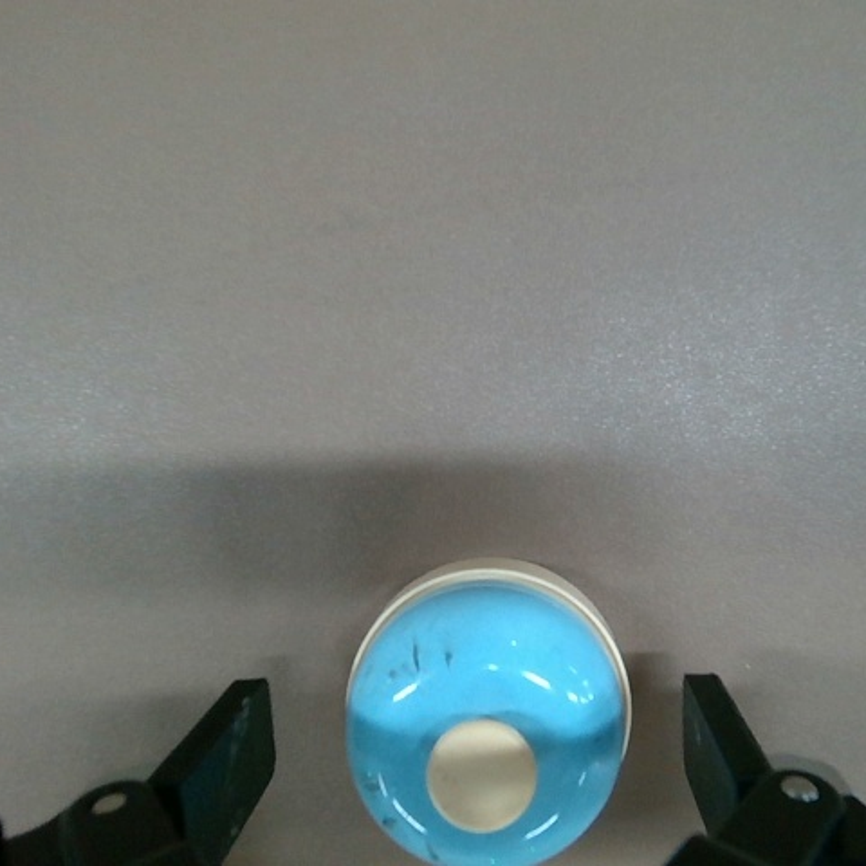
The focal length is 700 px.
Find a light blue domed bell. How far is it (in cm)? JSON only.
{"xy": [489, 699], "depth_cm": 13.1}
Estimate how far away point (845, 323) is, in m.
0.164
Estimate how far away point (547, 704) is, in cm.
13.2
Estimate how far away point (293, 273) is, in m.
0.167
